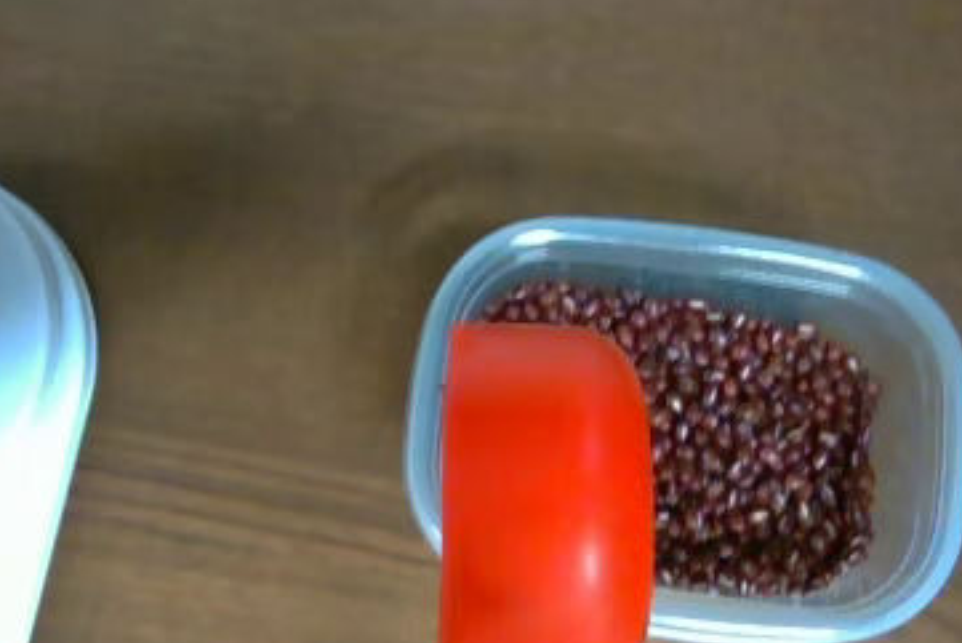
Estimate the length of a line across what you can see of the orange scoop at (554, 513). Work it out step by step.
Actual size ≈ 2.3 cm
Edge pixels: (443, 510), (650, 516)
Size in the image = √((650 - 443)² + (516 - 510)²) = 207 px
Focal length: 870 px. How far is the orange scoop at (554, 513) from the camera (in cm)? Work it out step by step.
Depth = focal length × actual size / size in the image = 870 × 2.3 / 207 = 9.7 cm
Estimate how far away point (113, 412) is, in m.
0.332
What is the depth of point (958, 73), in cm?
34.9
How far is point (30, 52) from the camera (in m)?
0.361
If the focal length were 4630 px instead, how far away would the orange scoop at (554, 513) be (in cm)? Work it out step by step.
Depth = focal length × actual size / size in the image = 4630 × 2.3 / 207 = 51.4 cm
